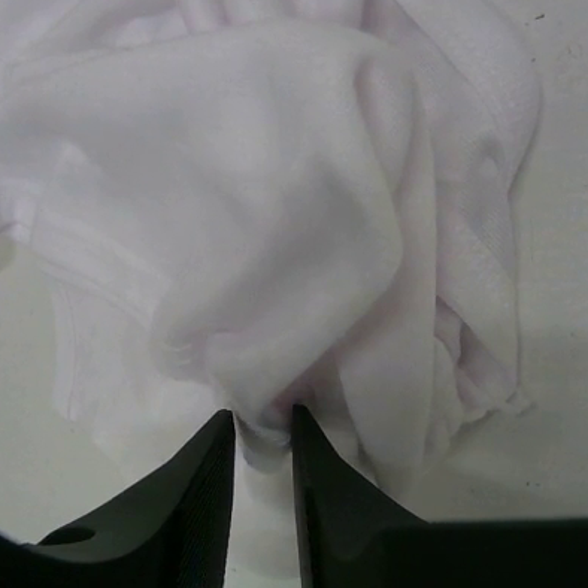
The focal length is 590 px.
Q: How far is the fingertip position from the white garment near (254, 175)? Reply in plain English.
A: The distance from the fingertips to the white garment is 2.5 in.
